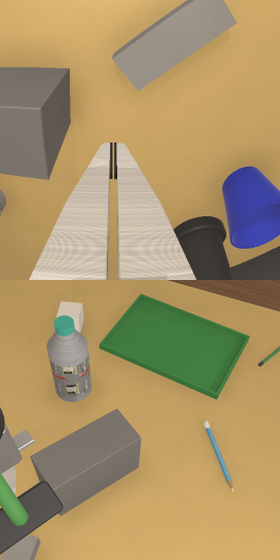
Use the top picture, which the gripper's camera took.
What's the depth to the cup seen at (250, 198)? 25.4 centimetres
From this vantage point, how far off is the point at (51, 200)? 32.1 centimetres
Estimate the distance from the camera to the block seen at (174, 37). 19.5 centimetres
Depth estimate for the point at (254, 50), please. 22.5 centimetres
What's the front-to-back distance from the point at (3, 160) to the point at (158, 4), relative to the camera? 3.2 centimetres
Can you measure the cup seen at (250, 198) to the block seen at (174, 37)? 18.8 centimetres
